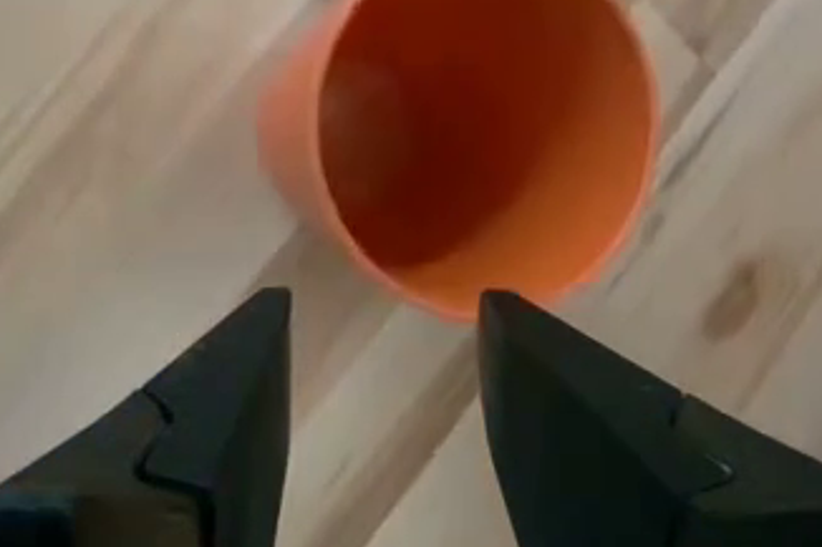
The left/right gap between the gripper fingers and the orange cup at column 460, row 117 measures 3 centimetres right.
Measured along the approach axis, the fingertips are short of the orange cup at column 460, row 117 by 14 centimetres.
